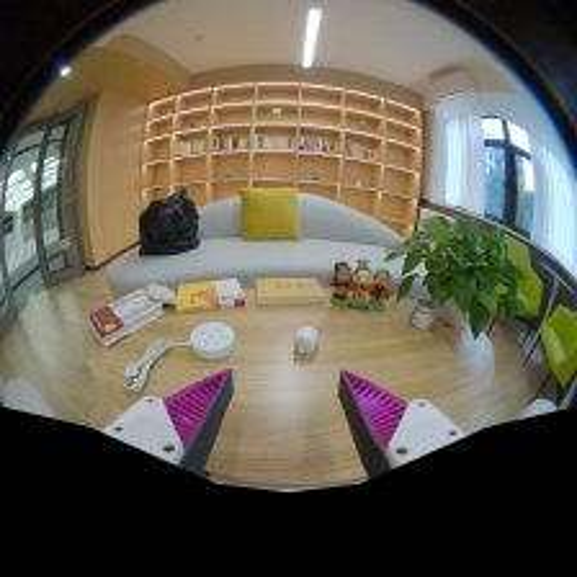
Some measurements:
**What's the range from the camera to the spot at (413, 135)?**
I'd say 2.25 m.

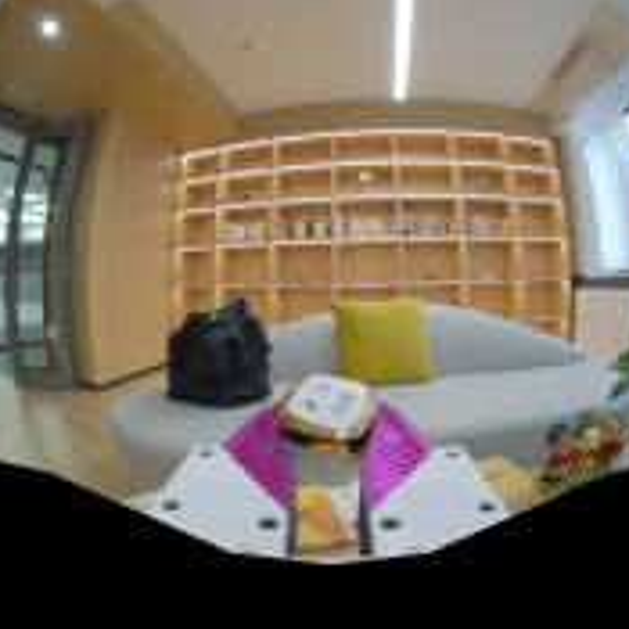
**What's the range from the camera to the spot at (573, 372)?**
I'd say 0.99 m.

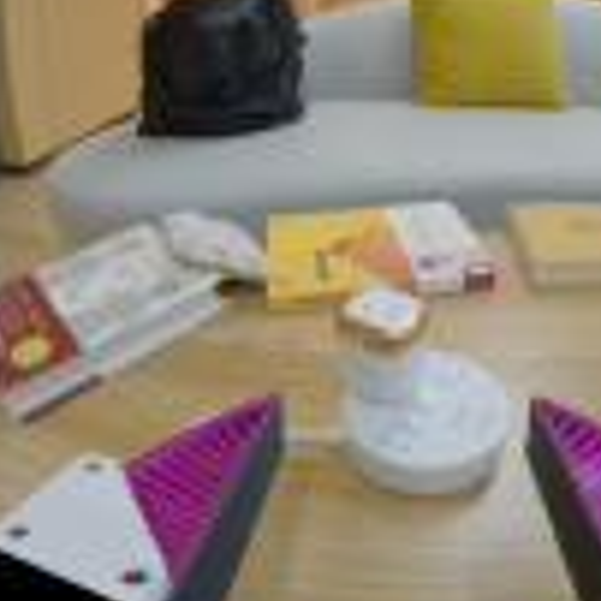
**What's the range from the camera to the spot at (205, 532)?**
I'd say 0.10 m.

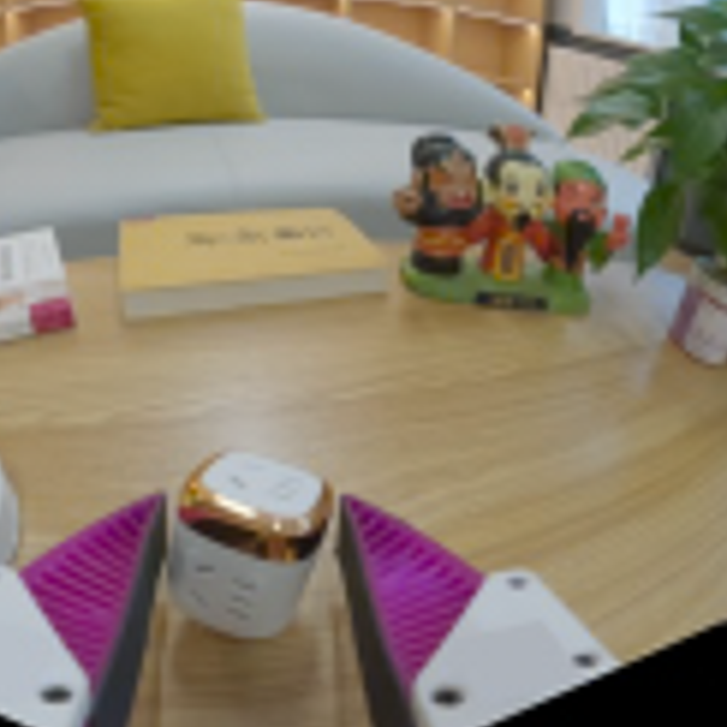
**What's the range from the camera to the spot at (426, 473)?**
I'd say 0.27 m.

